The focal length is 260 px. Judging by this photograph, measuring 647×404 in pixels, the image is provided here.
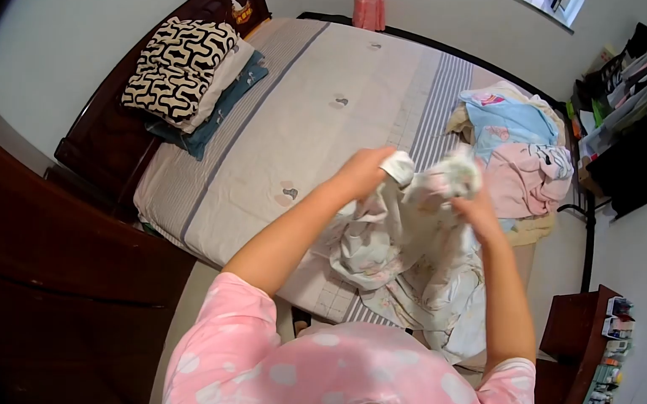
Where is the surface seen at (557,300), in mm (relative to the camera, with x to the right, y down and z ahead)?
(1517, 648, 1071)

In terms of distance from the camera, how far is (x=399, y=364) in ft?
0.917

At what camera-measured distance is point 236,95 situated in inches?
55.09

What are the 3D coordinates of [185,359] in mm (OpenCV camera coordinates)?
(-153, 167, 211)

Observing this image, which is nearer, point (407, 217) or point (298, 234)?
point (298, 234)

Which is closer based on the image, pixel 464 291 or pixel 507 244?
pixel 507 244

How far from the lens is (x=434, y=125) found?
126.0 centimetres

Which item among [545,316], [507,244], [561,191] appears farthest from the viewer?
[545,316]

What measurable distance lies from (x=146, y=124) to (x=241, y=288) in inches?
55.20

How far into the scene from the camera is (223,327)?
264 millimetres

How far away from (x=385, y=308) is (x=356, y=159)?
29.75 inches

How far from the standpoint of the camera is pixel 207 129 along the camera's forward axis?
1.306 meters

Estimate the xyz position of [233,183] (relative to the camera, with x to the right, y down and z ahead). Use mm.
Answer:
(-461, -98, 1270)

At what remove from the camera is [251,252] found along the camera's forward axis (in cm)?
39.6

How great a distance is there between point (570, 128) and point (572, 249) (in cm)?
124.8

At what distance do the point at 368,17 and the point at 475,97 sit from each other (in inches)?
61.38

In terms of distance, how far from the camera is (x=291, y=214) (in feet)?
1.308

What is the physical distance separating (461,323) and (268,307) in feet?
2.905

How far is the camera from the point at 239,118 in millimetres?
1386

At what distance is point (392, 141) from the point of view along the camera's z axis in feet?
4.108

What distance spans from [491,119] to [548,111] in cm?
34.0

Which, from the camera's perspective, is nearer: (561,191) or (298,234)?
(298,234)

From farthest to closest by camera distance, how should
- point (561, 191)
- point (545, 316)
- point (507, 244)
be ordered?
1. point (545, 316)
2. point (561, 191)
3. point (507, 244)
